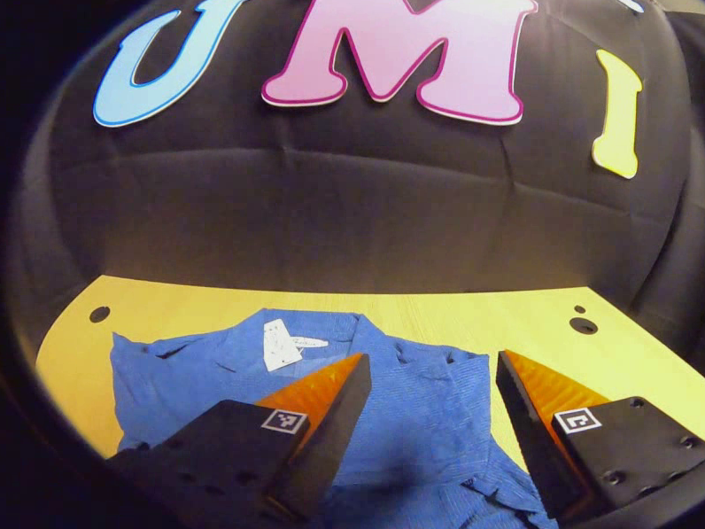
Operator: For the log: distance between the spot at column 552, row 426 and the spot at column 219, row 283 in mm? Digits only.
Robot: 479
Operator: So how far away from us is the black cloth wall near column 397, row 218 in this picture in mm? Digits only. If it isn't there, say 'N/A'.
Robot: 380
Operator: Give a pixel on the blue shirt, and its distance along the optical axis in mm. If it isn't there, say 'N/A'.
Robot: column 413, row 430, 216 millimeters
